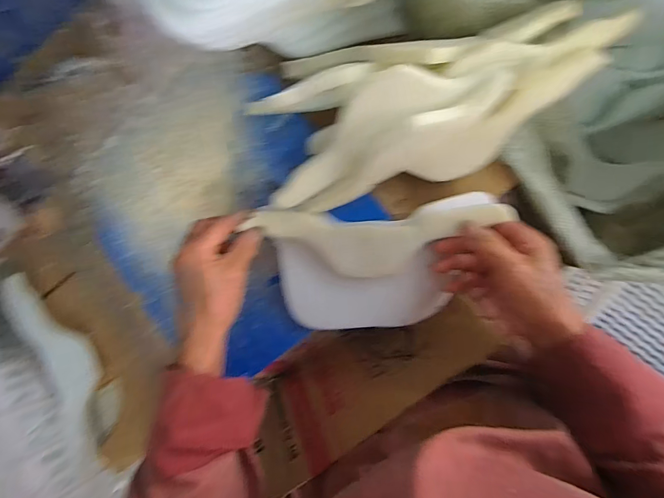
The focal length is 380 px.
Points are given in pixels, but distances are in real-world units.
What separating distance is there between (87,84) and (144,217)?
17.6 cm

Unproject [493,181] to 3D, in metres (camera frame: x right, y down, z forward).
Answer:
(0.170, -0.072, 0.399)

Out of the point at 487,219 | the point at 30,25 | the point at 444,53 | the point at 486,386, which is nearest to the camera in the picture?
the point at 444,53

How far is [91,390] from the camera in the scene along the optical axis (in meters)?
0.493

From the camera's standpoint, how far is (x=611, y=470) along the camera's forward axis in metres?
0.320

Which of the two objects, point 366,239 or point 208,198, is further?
point 208,198

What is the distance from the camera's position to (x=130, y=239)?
1.545 ft

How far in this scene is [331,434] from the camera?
460mm

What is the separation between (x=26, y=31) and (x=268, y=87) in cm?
29.1

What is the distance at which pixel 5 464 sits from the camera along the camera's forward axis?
1.447 feet

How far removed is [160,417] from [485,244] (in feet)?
1.077

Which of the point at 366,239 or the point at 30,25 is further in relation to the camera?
the point at 30,25

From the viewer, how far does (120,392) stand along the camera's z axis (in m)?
0.475

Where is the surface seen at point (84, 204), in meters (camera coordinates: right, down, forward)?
(-0.312, -0.055, 0.477)

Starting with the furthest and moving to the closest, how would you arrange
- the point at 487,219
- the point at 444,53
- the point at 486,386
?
the point at 486,386, the point at 487,219, the point at 444,53

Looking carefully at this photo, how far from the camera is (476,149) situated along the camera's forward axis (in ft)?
1.231

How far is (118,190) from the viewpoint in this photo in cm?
47.2

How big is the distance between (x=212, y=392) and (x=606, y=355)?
1.119 feet

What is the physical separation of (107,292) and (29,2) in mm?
348

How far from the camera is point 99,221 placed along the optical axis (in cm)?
47.6

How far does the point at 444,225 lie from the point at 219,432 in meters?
0.286

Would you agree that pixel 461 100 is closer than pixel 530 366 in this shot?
Yes

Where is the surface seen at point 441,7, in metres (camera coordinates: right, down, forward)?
(0.099, -0.216, 0.340)
